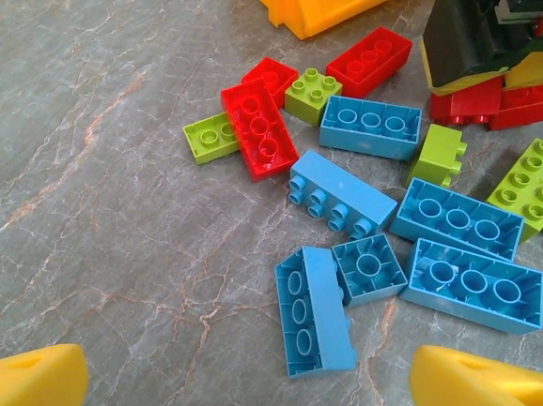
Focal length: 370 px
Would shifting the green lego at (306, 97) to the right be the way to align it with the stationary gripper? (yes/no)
no
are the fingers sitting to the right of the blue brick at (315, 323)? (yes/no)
no
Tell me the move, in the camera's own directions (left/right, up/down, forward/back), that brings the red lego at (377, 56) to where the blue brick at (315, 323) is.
2.7in left, then 7.0in down, then 4.0in back
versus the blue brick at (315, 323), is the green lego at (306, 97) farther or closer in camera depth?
farther
